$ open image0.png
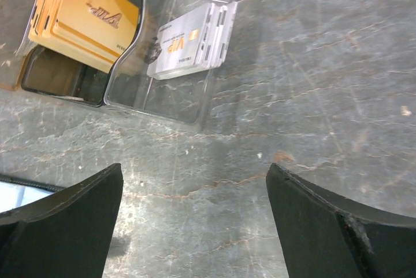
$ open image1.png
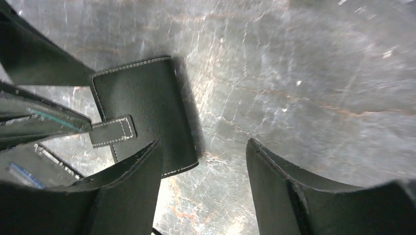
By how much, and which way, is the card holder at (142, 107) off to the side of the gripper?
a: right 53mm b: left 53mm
b
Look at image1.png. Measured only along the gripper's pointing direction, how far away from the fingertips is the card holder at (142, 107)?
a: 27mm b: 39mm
b
